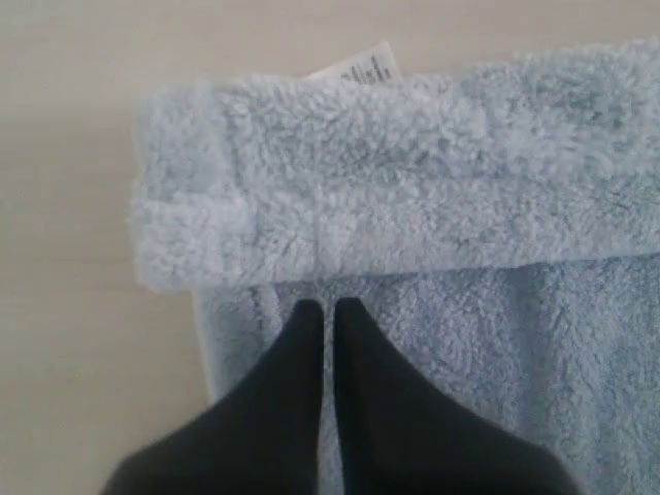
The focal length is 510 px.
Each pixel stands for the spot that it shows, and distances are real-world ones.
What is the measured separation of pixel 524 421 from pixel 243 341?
7.8cm

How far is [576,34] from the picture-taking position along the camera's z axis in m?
0.133

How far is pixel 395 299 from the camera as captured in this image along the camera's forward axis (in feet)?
0.446

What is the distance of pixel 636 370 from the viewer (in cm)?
13.3

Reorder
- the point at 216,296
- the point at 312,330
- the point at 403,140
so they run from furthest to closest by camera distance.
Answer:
the point at 216,296 → the point at 403,140 → the point at 312,330

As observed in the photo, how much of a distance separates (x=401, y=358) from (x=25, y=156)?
0.129m

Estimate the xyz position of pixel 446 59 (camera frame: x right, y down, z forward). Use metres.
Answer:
(0.032, -0.045, 0.138)

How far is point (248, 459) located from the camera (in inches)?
2.16

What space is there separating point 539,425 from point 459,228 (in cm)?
5.8

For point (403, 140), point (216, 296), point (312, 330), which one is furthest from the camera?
point (216, 296)

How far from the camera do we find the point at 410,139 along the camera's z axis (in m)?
0.118

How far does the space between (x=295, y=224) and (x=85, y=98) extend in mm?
79

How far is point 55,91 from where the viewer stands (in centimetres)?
15.1

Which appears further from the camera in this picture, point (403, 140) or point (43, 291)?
point (43, 291)

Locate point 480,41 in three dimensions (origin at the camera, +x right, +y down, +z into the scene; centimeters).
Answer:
(4.1, -4.9, 13.7)

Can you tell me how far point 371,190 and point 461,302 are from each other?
0.041 meters

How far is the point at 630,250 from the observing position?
0.412 ft

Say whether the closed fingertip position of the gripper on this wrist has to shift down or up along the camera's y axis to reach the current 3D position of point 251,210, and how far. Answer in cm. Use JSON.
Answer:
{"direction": "up", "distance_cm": 3.5}

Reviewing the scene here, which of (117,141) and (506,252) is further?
(117,141)

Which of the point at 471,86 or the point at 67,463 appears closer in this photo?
the point at 471,86

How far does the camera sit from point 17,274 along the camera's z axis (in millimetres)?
154

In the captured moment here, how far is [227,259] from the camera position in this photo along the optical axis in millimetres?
117

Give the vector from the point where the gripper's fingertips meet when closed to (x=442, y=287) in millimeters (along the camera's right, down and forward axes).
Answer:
(29, -15, 16)

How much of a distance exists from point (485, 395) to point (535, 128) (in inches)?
2.77

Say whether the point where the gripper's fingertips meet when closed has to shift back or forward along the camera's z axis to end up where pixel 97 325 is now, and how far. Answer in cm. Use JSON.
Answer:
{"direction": "forward", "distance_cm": 3.2}

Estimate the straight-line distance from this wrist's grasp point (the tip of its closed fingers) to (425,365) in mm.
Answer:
30

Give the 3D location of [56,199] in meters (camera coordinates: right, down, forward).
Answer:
(-0.081, -0.007, 0.152)
